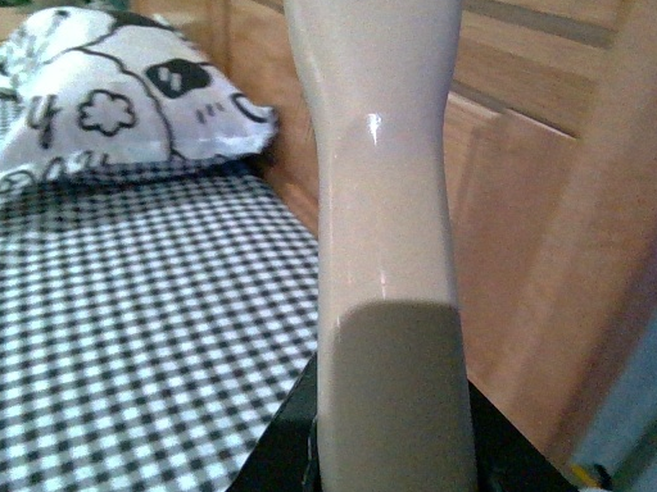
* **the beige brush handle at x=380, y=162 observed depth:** 8.6 cm
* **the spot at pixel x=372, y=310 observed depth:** 7.4 cm
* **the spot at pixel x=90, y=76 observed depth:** 65.9 cm
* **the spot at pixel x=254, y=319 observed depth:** 52.8 cm
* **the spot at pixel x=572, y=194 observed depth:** 35.9 cm
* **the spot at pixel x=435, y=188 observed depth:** 8.5 cm
